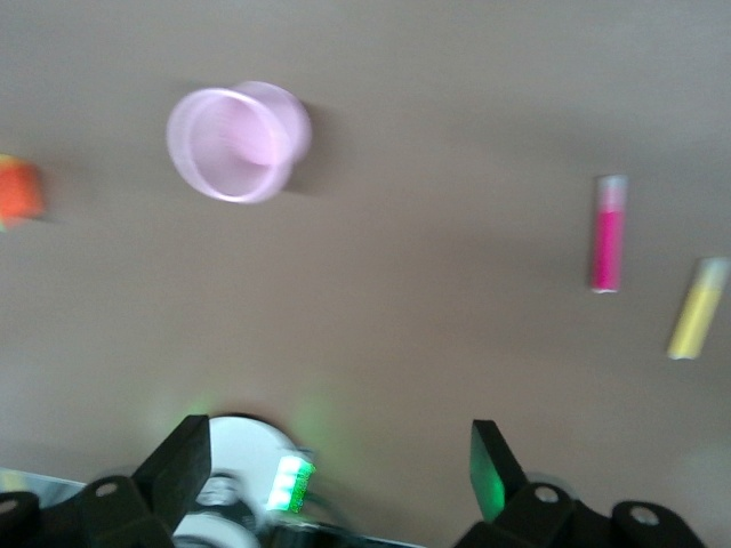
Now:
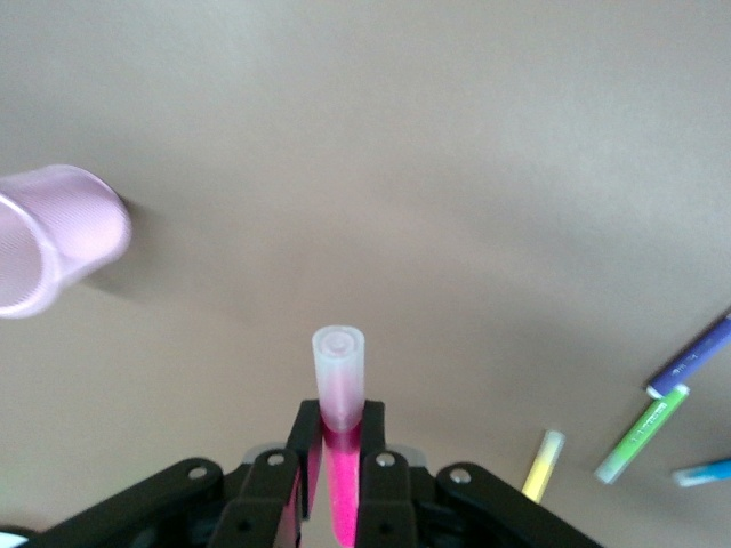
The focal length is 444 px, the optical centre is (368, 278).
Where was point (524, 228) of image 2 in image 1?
[673, 54]
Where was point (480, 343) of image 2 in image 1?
[631, 181]
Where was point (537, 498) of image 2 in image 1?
[695, 328]
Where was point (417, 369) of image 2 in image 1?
[571, 217]
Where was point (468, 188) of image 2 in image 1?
[614, 25]
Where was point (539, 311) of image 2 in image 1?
[690, 137]
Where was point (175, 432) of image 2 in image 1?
[358, 311]
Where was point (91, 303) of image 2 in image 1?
[283, 204]
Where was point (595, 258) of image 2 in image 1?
out of view
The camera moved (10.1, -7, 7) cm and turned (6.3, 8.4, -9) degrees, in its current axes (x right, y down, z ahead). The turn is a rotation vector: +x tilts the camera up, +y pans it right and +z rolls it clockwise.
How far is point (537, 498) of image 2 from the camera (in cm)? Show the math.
Match in image 1: (695, 328)
Lens distortion: small
Without the rotation = (695, 328) rotated by (-6.3, -8.4, 9) degrees = (596, 414)
Parallax in y = 414 - 498 = -84 px
Pixels from centre = 414 - 278 = 136 px
Depth = (focal length * move down - pixels from centre * move ahead) / parallax = (444 * (-7) - 136 * 7) / (-84) = (-3108 - 952) / (-84) = -4060 / (-84) = 48.3 cm
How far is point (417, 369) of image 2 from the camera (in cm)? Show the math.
Match in image 1: (571, 217)
Lens distortion: small
Without the rotation = (571, 217) rotated by (-6.3, -8.4, 9) degrees = (499, 294)
Parallax in x = 499 - 417 = 82 px
Pixels from centre = 499 - 368 = 131 px
Depth = (focal length * move right - pixels from centre * move ahead) / parallax = (444 * 10.1 - 131 * 7) / 82 = (4484.4 - 917) / 82 = 3567.4 / 82 = 43.5 cm
